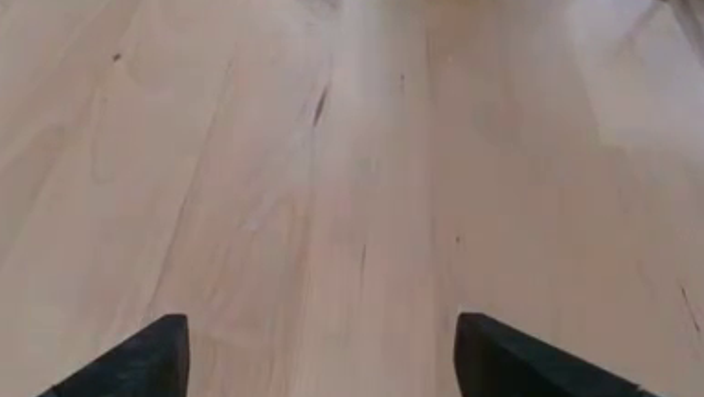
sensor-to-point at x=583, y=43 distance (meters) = 0.392
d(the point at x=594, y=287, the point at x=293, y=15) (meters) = 0.186
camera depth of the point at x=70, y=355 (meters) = 0.154
